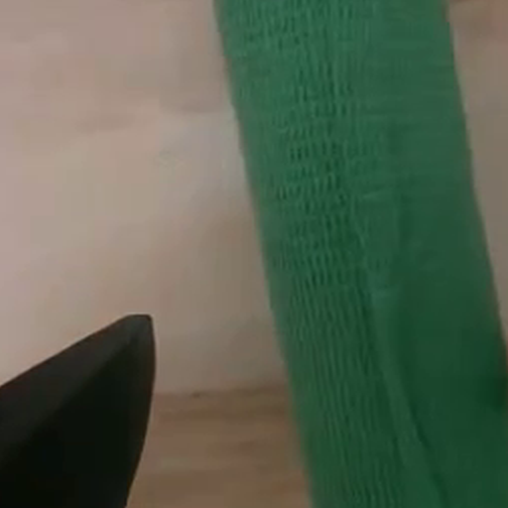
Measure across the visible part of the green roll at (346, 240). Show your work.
Physical size ≈ 3.7 cm
Edge pixels: (262, 255), (480, 218)
Apparent size = √((480 − 262)² + (255 − 218)²) = 221 px
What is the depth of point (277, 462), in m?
0.133
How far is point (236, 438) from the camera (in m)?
0.133
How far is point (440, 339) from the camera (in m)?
0.101
